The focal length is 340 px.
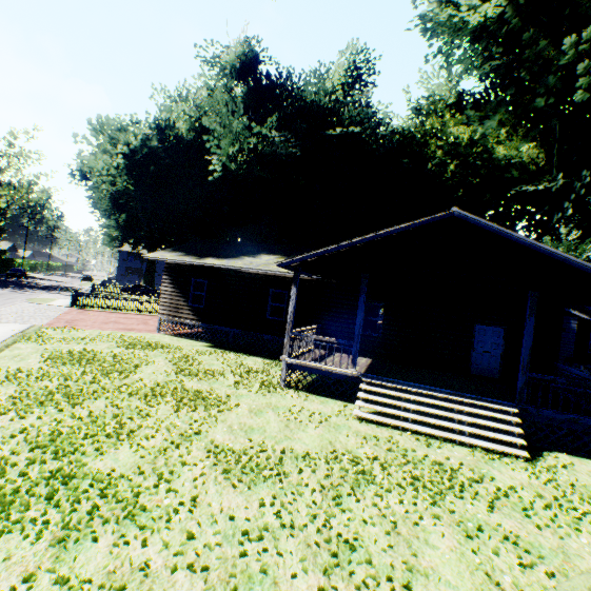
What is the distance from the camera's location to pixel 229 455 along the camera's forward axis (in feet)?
22.9

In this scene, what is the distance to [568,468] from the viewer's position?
882 centimetres

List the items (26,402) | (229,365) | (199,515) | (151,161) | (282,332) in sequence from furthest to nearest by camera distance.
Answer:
(151,161)
(282,332)
(229,365)
(26,402)
(199,515)

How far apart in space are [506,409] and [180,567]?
9520 mm

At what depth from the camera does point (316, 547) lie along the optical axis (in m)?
4.82

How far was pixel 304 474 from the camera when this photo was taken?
669cm

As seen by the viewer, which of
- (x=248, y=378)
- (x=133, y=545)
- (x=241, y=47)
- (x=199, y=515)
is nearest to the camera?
(x=133, y=545)

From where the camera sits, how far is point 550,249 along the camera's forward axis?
956 cm

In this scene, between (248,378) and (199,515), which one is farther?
(248,378)

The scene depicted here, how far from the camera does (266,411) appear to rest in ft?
32.3

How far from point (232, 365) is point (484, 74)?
1101 inches

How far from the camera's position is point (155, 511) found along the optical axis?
5055mm

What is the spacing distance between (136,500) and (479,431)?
872cm

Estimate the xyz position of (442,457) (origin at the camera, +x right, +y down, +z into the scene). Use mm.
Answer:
(3577, 3935, 8370)

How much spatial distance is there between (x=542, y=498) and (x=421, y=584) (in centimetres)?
432

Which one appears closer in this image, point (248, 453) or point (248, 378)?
point (248, 453)

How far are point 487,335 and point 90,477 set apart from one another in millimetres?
15149

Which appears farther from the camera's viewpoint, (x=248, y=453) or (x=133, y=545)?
(x=248, y=453)

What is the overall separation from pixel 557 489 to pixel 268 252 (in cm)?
1680

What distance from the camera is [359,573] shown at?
4.48 meters

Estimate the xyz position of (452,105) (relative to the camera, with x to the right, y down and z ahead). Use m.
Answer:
(14.69, -17.83, 31.47)

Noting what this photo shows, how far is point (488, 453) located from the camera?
904cm

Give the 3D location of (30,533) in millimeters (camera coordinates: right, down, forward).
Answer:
(-3353, 2996, 4264)
